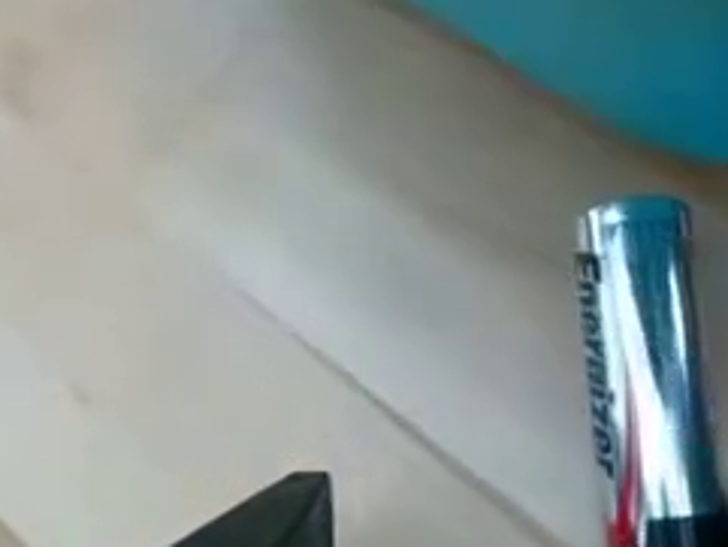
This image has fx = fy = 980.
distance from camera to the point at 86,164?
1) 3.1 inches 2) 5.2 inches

2

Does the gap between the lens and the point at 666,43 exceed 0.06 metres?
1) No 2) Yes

2

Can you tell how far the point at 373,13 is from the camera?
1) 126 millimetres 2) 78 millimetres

1

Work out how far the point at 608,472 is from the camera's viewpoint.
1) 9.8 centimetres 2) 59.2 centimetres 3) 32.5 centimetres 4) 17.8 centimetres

1

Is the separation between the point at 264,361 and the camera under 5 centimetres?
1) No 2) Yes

1

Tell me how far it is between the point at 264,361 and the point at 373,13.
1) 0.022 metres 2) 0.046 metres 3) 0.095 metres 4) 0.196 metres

2

